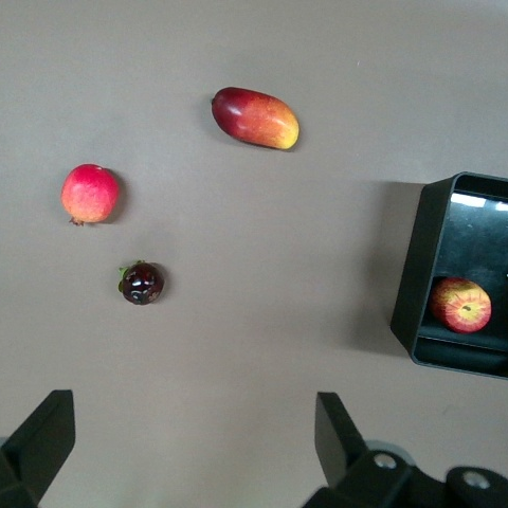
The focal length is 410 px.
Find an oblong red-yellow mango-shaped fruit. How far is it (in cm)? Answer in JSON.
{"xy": [253, 116], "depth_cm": 52.3}
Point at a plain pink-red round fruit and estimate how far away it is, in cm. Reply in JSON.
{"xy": [91, 187], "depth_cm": 53.6}
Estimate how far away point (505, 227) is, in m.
0.582
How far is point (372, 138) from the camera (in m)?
0.572
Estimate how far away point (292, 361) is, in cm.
62.4
